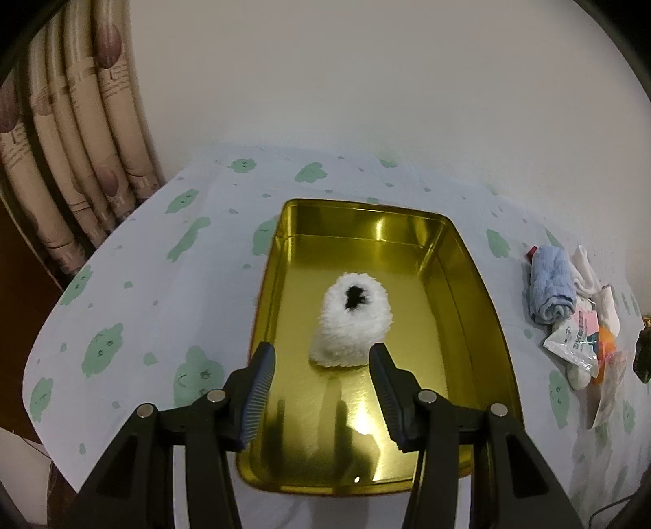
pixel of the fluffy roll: column 352, row 322
